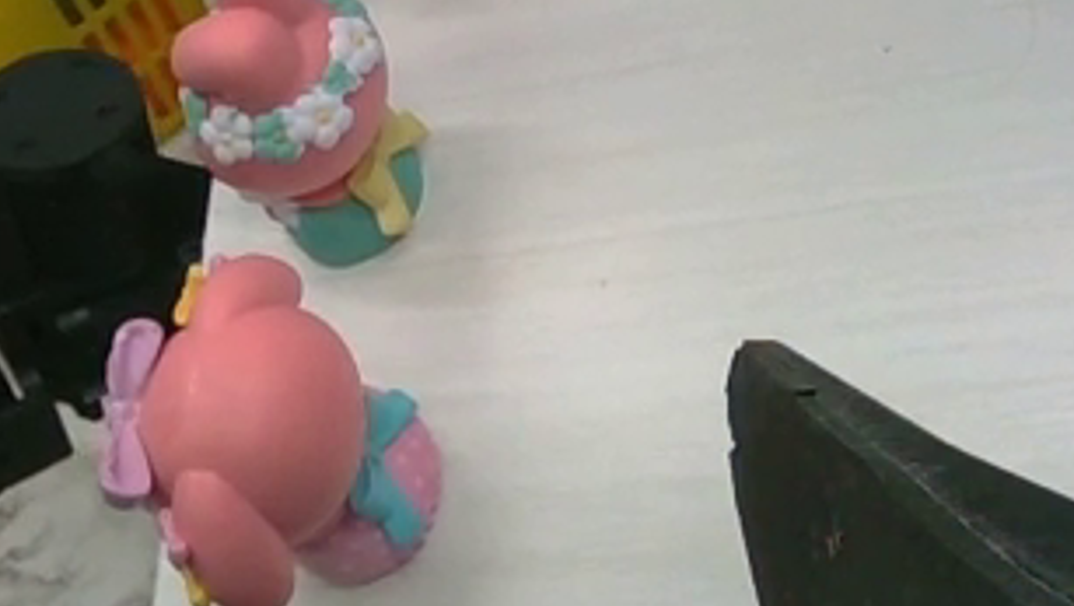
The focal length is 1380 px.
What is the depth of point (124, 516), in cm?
68.8
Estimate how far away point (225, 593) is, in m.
0.214
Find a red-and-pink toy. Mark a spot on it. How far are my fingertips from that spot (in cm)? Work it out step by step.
Where the fingertips would meet: at (338, 382), depth ~ 14.9 cm
Red-and-pink toy: at (250, 436), depth ~ 21.2 cm
Forward = object depth - fingertip depth = 21.2 - 14.9 = 6.3 cm
Right of the fingertips ~ -1.6 cm
Down from the fingertips ~ 1.7 cm
Distance = sqrt(forward**2 + right**2 + down**2) = sqrt(6.3**2 + (-1.6)**2 + 1.7**2) = 6.7 cm
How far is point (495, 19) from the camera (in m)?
0.316
